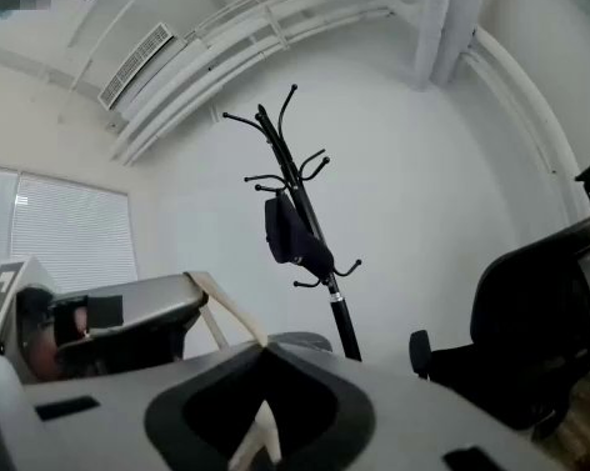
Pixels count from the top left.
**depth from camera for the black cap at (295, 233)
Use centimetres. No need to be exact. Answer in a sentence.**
The estimated depth of the black cap at (295, 233) from the camera is 51 cm.

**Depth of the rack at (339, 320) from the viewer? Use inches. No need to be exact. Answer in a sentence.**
Relative to the camera, the rack at (339, 320) sits at a depth of 22 in.

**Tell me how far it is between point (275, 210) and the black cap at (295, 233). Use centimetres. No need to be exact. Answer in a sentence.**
A string stretched from point (275, 210) to the black cap at (295, 233) would measure 9 cm.

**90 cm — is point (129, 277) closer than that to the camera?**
no

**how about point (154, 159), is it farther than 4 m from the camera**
no

